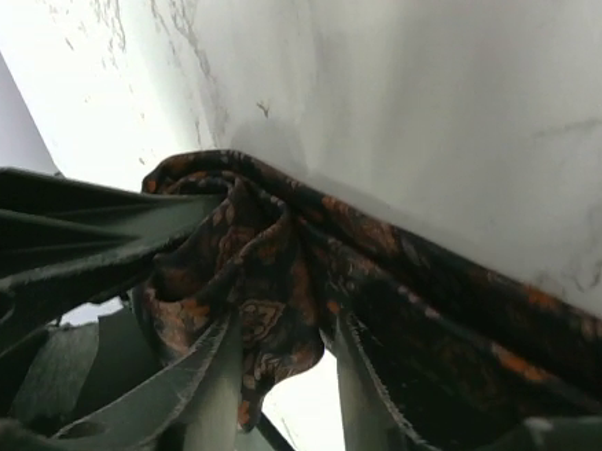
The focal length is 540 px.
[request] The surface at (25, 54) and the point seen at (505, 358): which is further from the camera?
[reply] The surface at (25, 54) is more distant.
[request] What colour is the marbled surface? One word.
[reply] White
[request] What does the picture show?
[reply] A close-up of dark, orange-patterned fabric bunched up beside a dark green object, against a pale marbled surface, with gripper fingers at the bottom edge.
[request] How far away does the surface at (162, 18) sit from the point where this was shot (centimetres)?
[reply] It's about 18.0 centimeters away.
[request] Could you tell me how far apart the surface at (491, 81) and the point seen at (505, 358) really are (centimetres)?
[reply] It comes to 5.1 centimeters.
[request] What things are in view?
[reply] Patterned fabric, a dark green object, a pale marbled surface and gripper fingers.
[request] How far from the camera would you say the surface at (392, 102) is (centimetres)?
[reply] Close to 10.7 centimeters.
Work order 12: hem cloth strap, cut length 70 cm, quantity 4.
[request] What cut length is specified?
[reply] 70 cm
